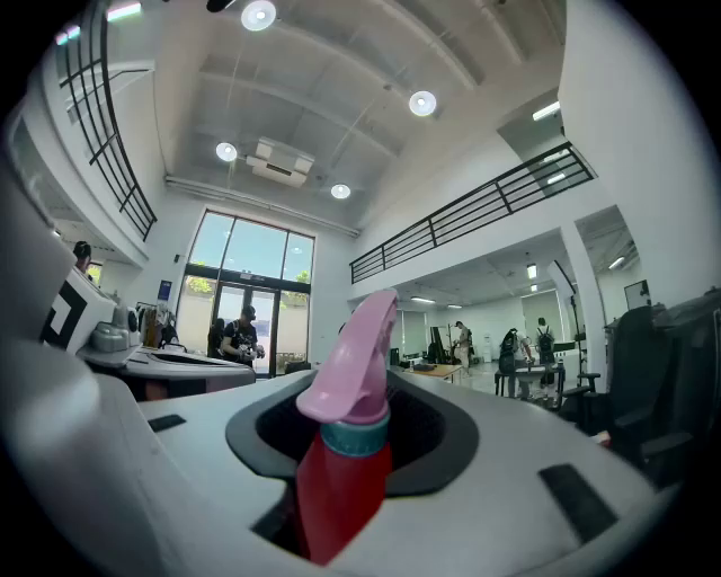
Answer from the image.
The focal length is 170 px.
depth order the spot at pixel x=508, y=224 vs the spot at pixel x=230, y=166 - farther: The spot at pixel x=230, y=166
farther from lens, the spot at pixel x=461, y=237 or the spot at pixel x=484, y=254: The spot at pixel x=461, y=237
sensor-to-spot at pixel x=267, y=367 distance: 3.42 metres
camera-to-spot at pixel x=350, y=169 distance: 3.94 metres
the spot at pixel x=347, y=229 distance from viewpoint: 4.97 metres
real distance the spot at pixel x=484, y=254 to the spot at pixel x=508, y=224: 0.51 metres
